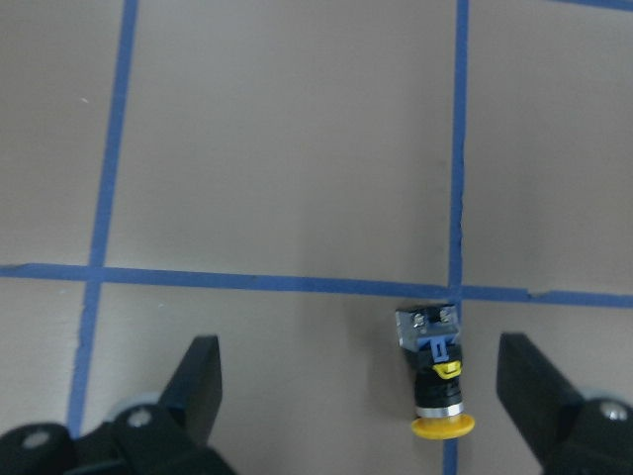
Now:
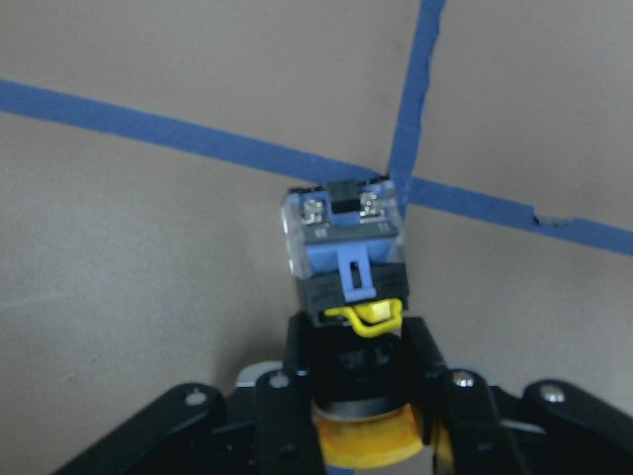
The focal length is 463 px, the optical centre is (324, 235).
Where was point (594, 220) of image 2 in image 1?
[562, 290]
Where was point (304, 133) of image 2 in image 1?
[403, 273]
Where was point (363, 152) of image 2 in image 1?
[434, 277]
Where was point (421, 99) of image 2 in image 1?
[459, 243]
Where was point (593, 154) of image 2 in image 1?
[555, 254]
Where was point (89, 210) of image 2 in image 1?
[310, 331]
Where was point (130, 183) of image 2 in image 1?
[326, 314]
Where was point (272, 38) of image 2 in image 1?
[380, 228]
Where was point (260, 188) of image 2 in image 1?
[387, 305]
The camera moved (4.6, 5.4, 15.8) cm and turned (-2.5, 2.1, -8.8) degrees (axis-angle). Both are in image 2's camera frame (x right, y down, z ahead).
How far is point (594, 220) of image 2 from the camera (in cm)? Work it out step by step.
In image 1: (562, 290)
Lens distortion: small
With the camera's turn undone = (562, 290) rotated by (2.5, -2.1, 8.8) degrees = (530, 302)
Disparity in y = 302 - 220 = 82 px
Pixels from centre = 302 - 235 = 67 px
Depth = (focal length * move down - pixels from centre * move ahead) / disparity = (463 * 5.4 - 67 * 15.8) / 82 = (2500.2 - 1058.6) / 82 = 1441.6 / 82 = 17.6 cm
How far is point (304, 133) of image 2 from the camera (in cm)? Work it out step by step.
In image 1: (403, 273)
Lens distortion: small
With the camera's turn undone = (403, 273) rotated by (2.5, -2.1, 8.8) degrees = (380, 263)
Disparity in y = 263 - 133 = 130 px
Pixels from centre = 263 - 235 = 28 px
Depth = (focal length * move down - pixels from centre * move ahead) / disparity = (463 * 5.4 - 28 * 15.8) / 130 = (2500.2 - 442.4) / 130 = 2057.8 / 130 = 15.8 cm
